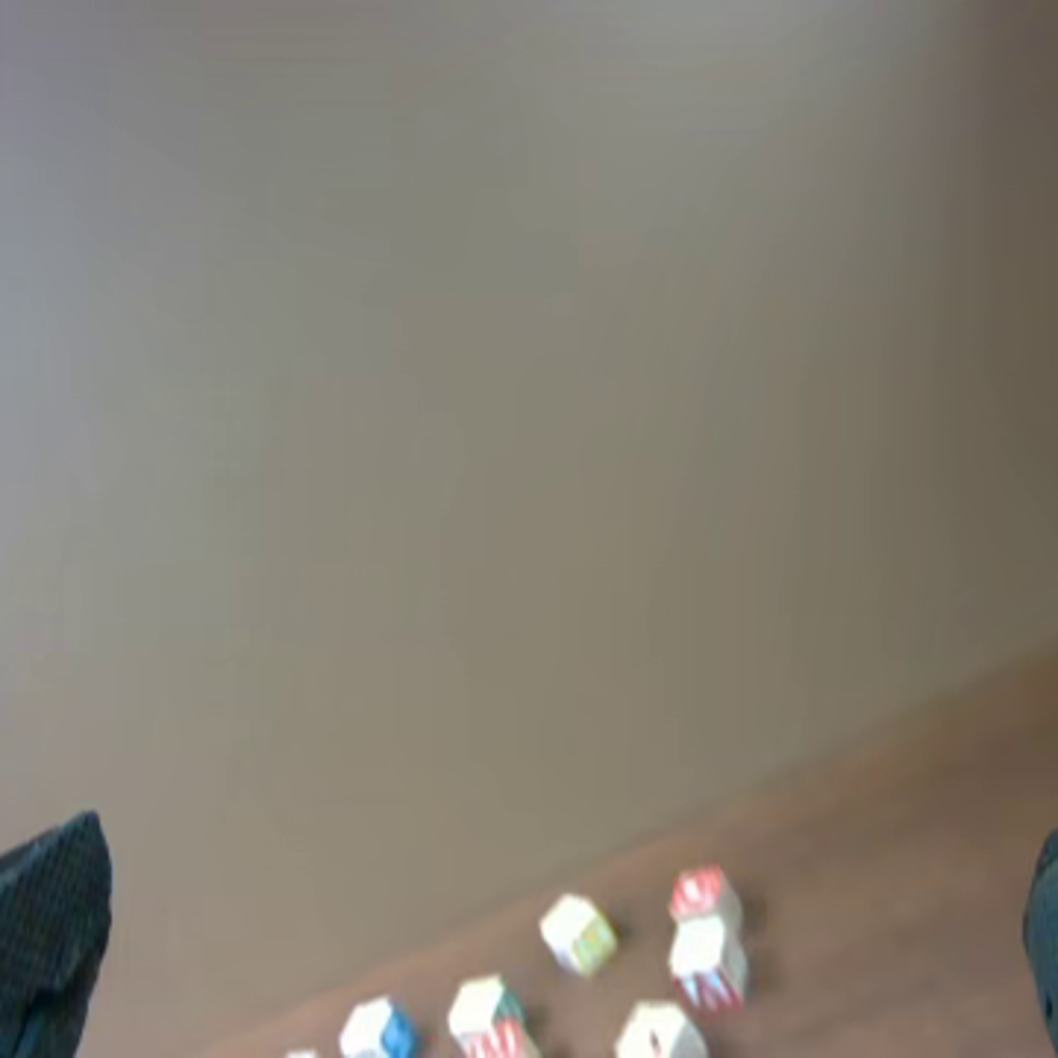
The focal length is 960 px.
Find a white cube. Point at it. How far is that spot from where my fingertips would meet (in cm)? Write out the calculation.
Where the fingertips would meet: at (567, 877), depth ≈ 9.5 cm
White cube: at (574, 930), depth ≈ 59.3 cm
Ahead = object depth − fingertip depth = 59.3 − 9.5 = 49.8 cm
Right of the fingertips ≈ 0.3 cm
Down from the fingertips ≈ 21.7 cm
Distance = √(ahead² + right² + down²) = √(49.8² + 0.3² + 21.7²) = 54.3 cm
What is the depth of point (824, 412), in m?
0.624
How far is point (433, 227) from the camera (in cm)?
60.2
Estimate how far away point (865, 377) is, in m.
0.619
